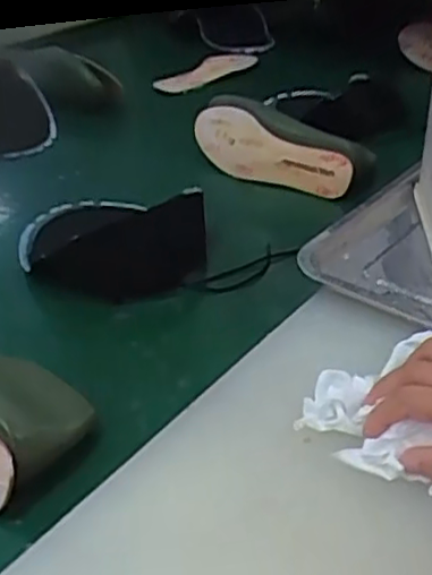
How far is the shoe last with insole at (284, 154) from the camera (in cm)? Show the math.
Edge pixels: (196, 115), (363, 184)
Real size: about 22.6 cm
Size in pixels = sqrt((363 - 196)^2 + (184 - 115)^2) = 181 px
Focal length: about 740 px
Depth = focal length * real size / size in pixels = 740 * 22.6 / 181 = 92.4 cm
